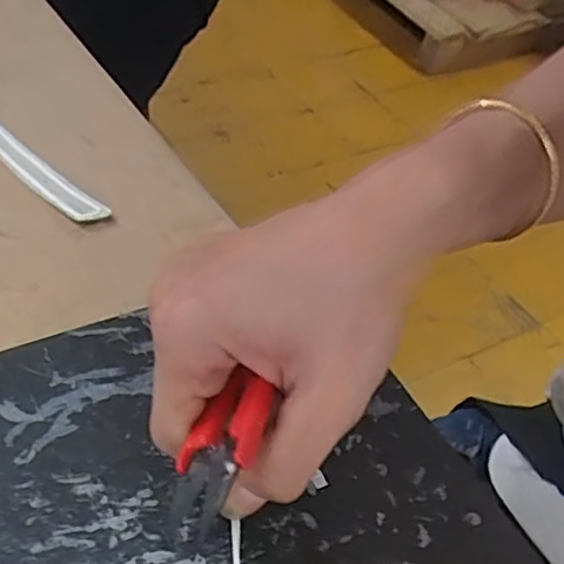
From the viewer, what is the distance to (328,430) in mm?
217

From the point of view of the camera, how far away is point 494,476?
0.352 metres

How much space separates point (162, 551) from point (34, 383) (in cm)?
8.8

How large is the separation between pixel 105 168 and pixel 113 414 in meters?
0.184

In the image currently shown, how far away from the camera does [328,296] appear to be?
0.696ft

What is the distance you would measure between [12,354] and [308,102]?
5.653ft

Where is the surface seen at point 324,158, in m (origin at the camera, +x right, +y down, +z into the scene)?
(0.090, -0.291, 1.900)

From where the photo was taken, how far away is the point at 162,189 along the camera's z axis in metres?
0.413

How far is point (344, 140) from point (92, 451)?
173.9 centimetres

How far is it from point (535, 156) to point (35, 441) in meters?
0.214

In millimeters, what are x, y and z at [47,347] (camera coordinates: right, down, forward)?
(-99, 27, 285)

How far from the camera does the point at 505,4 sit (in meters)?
2.052

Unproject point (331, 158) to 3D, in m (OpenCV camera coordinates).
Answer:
(0.107, -0.289, 1.892)

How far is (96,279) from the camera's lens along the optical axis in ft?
1.150

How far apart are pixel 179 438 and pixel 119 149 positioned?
0.248 m

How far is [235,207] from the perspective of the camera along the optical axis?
1.769 meters

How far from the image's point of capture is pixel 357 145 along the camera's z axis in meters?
1.939

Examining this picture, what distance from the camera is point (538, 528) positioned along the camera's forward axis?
328 millimetres
